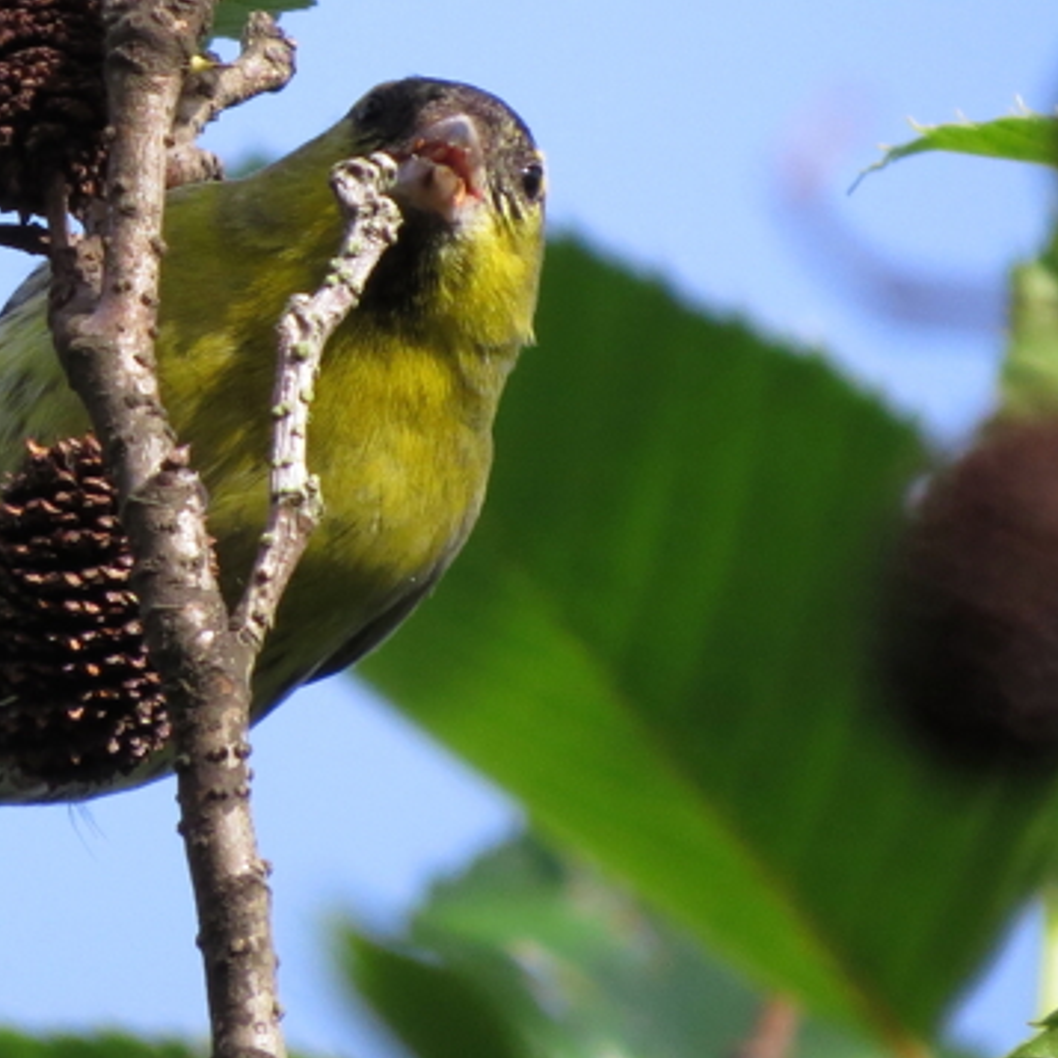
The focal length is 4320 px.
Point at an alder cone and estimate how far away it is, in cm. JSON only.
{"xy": [1032, 588], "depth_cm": 23.0}
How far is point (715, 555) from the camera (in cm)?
26.8
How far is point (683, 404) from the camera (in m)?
0.28
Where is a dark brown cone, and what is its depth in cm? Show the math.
Pixel: (57, 629)
Edges: (34, 443), (75, 789)
Apparent size = √((75 − 34)² + (789 − 443)²) = 348 px
Real size ≈ 2.4 cm
Distance = focal length × real size ÷ apparent size = 4320 × 2.4 ÷ 348 = 29.8 cm
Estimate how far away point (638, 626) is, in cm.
27.5
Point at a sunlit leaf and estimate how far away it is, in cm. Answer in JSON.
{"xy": [715, 656], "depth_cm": 26.9}
